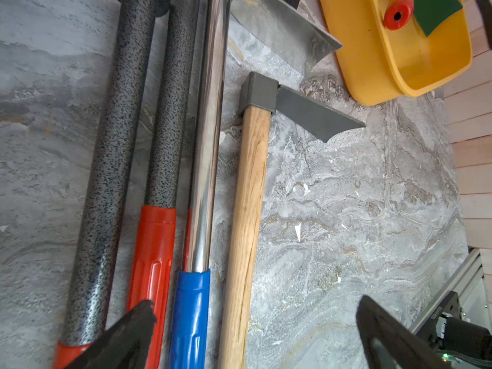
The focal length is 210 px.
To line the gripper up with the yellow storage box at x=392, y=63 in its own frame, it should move 152 millimetres right and 100 millimetres up.
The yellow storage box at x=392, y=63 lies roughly 271 millimetres from the fingertips.
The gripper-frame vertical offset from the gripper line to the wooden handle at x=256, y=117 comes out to 57 millimetres up.
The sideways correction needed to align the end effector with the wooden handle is 2 millimetres right.
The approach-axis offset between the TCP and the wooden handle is 136 millimetres.
